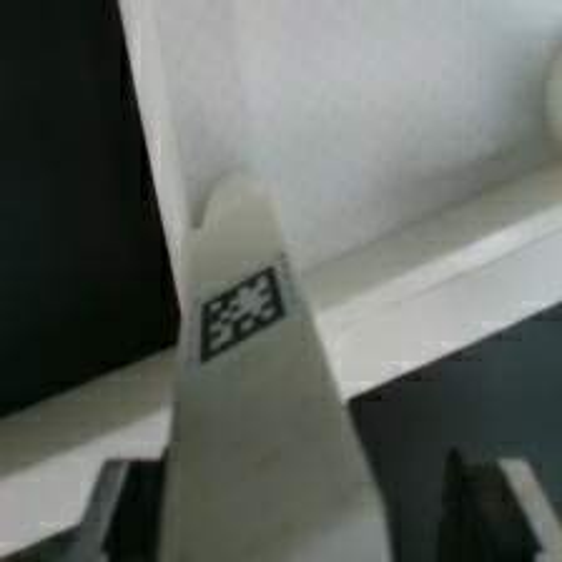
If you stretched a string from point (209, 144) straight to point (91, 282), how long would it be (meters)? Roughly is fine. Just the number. 0.06
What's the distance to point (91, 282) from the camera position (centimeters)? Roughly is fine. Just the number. 18
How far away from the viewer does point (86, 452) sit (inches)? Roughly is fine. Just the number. 6
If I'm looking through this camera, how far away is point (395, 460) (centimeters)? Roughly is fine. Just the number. 23
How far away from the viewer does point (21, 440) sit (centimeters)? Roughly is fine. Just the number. 17
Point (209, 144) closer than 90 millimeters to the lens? nope
